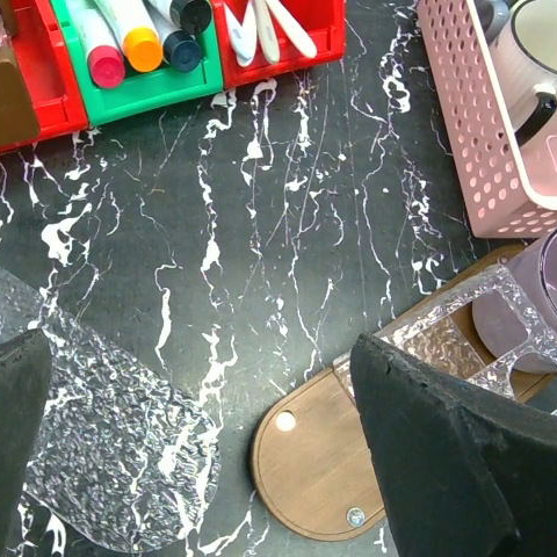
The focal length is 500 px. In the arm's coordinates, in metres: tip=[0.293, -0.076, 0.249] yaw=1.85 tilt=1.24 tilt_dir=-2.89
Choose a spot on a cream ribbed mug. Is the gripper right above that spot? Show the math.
Cream ribbed mug: pixel (550, 76)
Going straight down, the gripper lands at: (181, 422)
Gap right in the image ≈ 0.271 m
Gap up in the image ≈ 0.243 m
Image right, in the arm's axes = (cos(yaw), sin(yaw)) = (cos(1.85), sin(1.85)) = (-0.276, 0.961)
Image up, in the arm's axes = (-sin(yaw), cos(yaw)) = (-0.961, -0.276)
Move = gap right * image right + gap up * image up = 0.271 * (-0.276, 0.961) + 0.243 * (-0.961, -0.276) = (-0.308, 0.193) m
Goal = tip + move = (0.293, -0.076) + (-0.308, 0.193) = (-0.015, 0.117) m
Length of the move = sqrt((-0.308)^2 + 0.193^2) = 0.363 m
Lined up (within 0.02 m)? 0.363 >= 0.02, so no
